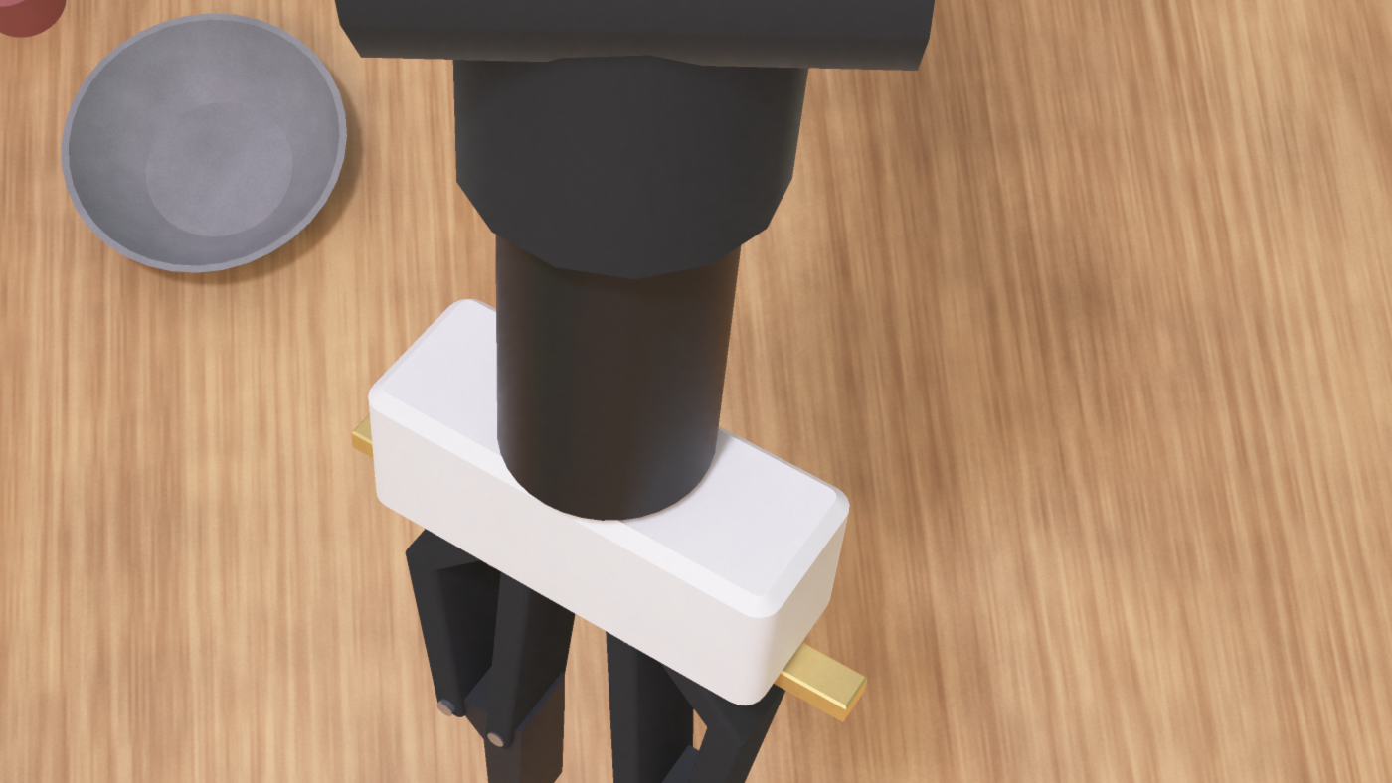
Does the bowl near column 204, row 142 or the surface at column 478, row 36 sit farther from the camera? bowl near column 204, row 142
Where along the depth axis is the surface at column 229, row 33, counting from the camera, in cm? 86.9
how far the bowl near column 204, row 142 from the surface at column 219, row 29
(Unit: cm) 4.8
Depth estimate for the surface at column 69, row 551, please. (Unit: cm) 82.5
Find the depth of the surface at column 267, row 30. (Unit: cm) 86.2
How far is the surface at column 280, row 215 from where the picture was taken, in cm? 86.3
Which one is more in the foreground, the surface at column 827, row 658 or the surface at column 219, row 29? surface at column 827, row 658
